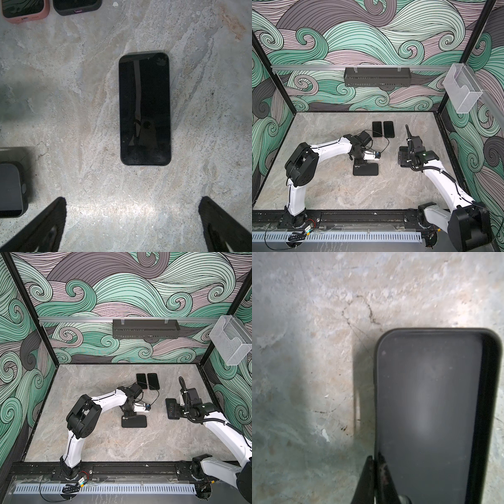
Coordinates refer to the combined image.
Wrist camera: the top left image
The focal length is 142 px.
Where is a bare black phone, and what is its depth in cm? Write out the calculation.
Position in the image: (144, 109)
Edge pixels: (119, 109), (170, 108)
Apparent size = √((170 − 119)² + (109 − 108)²) = 51 px
Real size ≈ 7.0 cm
Distance = focal length × real size ÷ apparent size = 142 × 7.0 ÷ 51 = 19.5 cm
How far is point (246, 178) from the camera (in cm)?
19.1
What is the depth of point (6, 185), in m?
0.219
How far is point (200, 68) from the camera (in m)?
0.200
